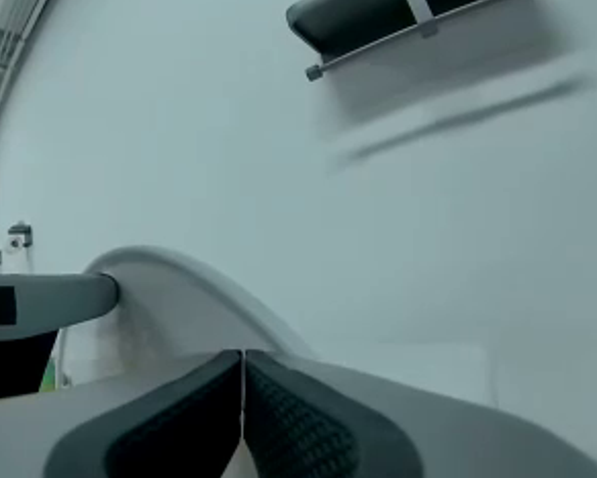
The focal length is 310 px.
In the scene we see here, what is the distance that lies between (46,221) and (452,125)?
4.622ft

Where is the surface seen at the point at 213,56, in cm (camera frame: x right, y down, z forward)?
(-15.0, -33.9, 49.3)

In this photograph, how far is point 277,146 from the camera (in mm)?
436

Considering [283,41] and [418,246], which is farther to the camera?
[283,41]

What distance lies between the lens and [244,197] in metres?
0.472

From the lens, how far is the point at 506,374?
0.304m

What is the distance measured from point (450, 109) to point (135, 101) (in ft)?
2.224

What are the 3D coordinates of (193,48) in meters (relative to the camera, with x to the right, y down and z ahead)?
(-0.203, -0.385, 0.522)

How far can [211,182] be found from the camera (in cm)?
50.7

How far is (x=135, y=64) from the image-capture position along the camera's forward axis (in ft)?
2.090

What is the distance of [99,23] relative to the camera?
2.547 ft

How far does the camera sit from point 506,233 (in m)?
0.303

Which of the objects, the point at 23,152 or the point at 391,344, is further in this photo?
the point at 23,152

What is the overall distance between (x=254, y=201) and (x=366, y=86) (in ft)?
0.750

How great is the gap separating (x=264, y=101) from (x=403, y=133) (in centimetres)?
21.8

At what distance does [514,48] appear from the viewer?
0.275 meters

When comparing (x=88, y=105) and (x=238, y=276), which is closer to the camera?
(x=238, y=276)

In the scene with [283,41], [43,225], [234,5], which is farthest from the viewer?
[43,225]

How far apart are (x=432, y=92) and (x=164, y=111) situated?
0.516 m

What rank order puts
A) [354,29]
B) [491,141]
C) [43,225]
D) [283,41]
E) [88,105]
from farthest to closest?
[43,225] → [88,105] → [283,41] → [354,29] → [491,141]

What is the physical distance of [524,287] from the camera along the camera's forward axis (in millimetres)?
295

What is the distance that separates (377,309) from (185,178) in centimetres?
40.0

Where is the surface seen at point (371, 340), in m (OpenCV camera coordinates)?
(0.091, 0.125, 0.381)
